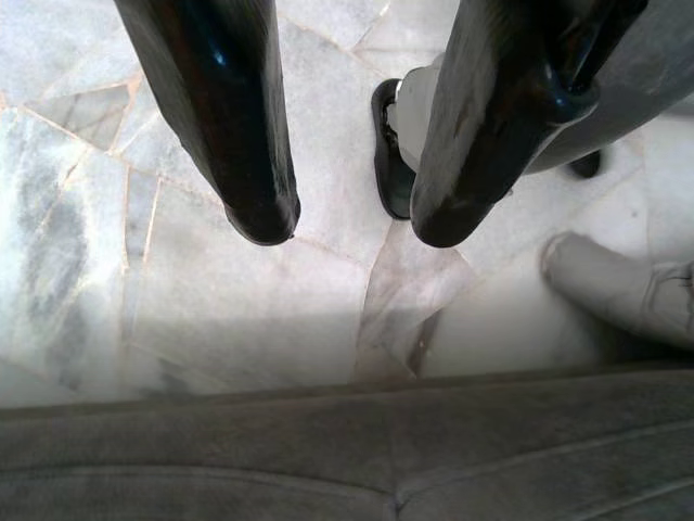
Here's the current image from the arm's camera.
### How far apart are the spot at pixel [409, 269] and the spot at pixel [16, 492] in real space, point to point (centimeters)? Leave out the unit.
48.1

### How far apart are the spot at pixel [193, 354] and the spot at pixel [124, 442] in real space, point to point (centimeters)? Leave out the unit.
32.7

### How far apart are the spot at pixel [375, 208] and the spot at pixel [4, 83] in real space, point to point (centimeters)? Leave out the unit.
54.8

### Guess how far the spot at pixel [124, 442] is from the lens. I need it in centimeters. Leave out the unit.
29.0

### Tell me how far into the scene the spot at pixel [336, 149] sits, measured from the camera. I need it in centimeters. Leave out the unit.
61.3

